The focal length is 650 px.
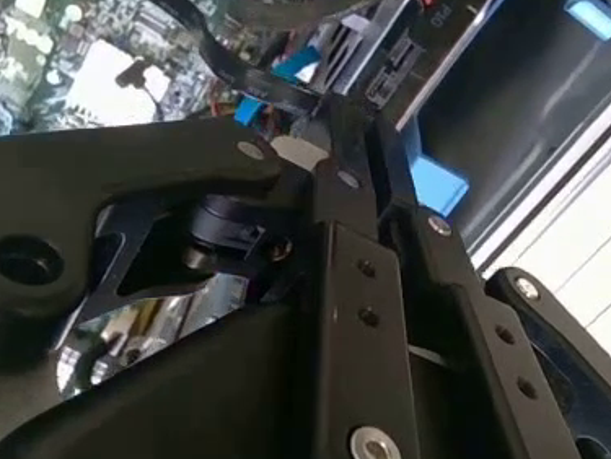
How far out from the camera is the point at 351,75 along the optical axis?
22.1 cm

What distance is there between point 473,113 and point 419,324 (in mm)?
198

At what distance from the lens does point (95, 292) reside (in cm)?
9.7

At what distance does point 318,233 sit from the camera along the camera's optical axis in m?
0.100

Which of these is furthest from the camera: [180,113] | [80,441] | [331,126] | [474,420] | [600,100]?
[180,113]

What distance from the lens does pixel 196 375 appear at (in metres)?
0.077

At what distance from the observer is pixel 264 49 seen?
1.104 ft

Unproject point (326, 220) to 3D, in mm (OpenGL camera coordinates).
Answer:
(4, 2, -105)

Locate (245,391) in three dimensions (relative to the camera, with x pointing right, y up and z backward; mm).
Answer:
(-7, -19, -78)

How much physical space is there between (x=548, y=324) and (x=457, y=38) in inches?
4.68

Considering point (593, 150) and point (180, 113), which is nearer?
point (593, 150)

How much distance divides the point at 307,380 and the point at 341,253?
2.6 cm

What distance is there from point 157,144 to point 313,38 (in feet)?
0.632

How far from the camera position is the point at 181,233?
4.31 inches

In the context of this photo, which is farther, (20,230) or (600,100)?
(600,100)

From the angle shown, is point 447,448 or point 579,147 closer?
point 447,448

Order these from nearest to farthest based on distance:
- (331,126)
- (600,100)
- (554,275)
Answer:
(331,126) → (600,100) → (554,275)

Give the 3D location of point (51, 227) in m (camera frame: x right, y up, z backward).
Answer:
(-0.030, 0.000, -0.077)

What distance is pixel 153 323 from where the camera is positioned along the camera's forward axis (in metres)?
0.420

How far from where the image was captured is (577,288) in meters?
0.425

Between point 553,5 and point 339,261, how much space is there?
219mm

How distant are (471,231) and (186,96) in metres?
0.190

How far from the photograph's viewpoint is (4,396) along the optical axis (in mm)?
70
